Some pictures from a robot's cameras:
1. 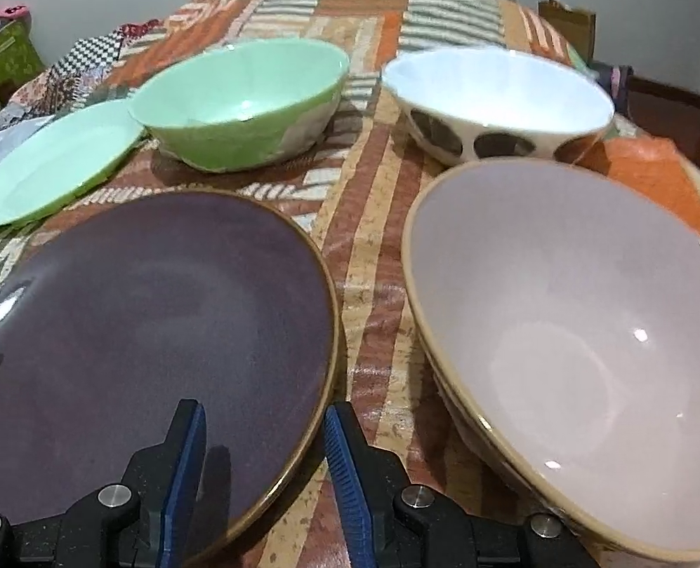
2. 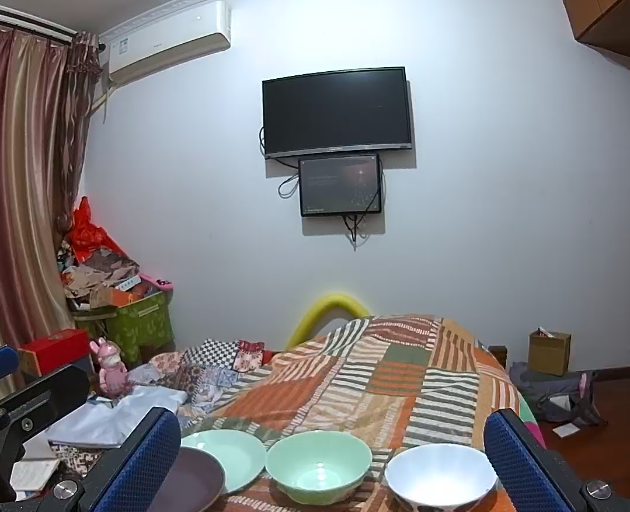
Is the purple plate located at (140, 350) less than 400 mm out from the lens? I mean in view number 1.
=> yes
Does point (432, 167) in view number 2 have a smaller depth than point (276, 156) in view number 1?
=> no
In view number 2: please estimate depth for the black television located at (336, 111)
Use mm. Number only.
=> 1669
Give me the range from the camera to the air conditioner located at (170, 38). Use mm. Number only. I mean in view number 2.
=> 1733
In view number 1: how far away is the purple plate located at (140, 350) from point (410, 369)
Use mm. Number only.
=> 99
